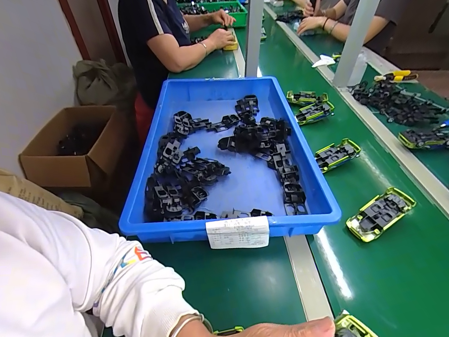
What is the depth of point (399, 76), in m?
0.888
